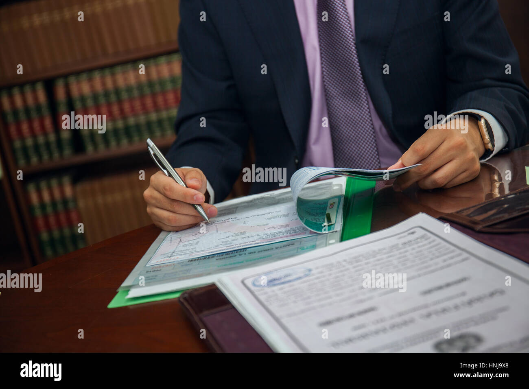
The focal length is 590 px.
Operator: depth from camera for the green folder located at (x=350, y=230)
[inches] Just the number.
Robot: 24.3
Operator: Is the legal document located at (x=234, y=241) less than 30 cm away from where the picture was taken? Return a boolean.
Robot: false
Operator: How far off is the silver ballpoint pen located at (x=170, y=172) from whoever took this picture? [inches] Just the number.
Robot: 30.0
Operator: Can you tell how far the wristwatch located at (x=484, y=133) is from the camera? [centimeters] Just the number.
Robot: 76.4
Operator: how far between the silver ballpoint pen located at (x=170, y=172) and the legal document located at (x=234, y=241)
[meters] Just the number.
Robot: 0.162
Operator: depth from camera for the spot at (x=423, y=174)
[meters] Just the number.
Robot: 0.690
